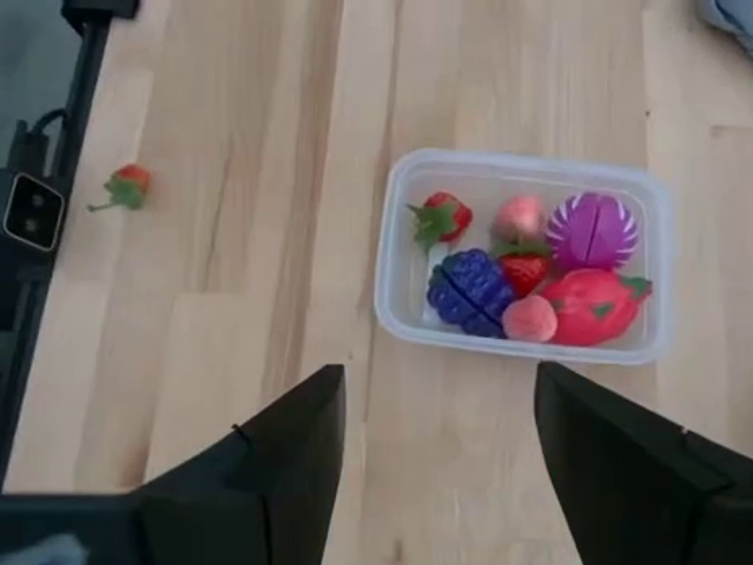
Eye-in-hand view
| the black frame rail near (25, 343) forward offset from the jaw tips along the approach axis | 9.0 in |
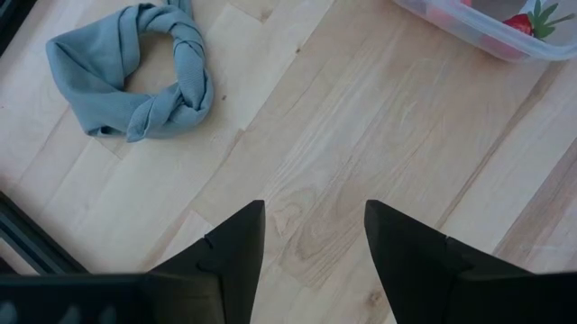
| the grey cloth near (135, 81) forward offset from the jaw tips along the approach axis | 8.5 in |
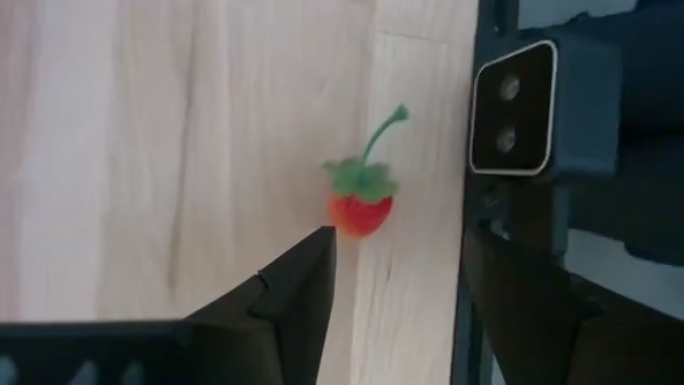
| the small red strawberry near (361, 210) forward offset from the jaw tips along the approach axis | 1.1 in |
